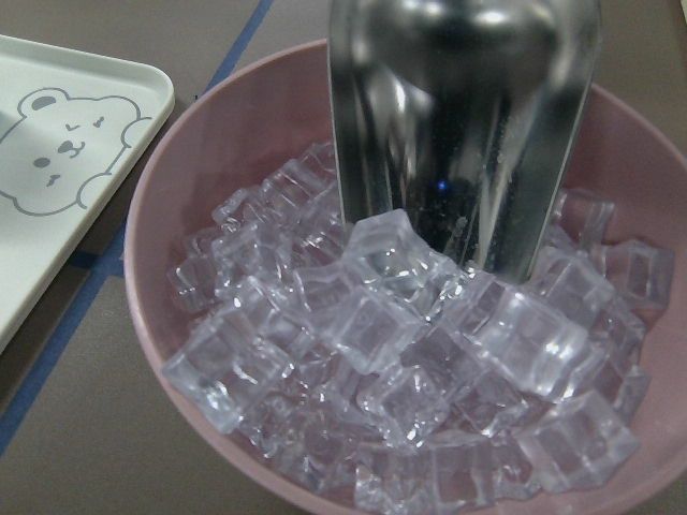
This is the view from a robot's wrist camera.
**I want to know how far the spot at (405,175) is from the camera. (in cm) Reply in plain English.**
18.1 centimetres from the camera.

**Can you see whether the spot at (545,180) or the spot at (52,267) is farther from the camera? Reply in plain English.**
The spot at (52,267) is the more distant one.

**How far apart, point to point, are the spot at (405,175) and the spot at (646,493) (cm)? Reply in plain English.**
Straight line: 11.9 centimetres.

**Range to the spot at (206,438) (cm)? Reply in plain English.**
About 12.6 centimetres from the camera.

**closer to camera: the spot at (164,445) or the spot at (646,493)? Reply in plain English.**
Should be the spot at (646,493).

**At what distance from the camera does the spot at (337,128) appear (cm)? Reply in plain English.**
19.2 centimetres or so.

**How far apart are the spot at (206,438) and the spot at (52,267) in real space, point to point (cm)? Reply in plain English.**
Close to 17.1 centimetres.

